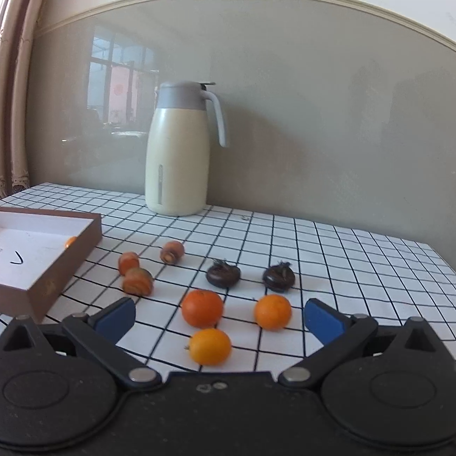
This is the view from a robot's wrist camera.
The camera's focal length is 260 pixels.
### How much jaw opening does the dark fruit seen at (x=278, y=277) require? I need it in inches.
1.6in, roughly.

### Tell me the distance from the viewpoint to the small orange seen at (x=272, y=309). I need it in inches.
The depth is 9.9in.

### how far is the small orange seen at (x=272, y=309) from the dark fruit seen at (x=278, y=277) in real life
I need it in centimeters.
~7.3cm

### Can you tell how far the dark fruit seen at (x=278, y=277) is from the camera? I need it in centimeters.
About 31.8cm.

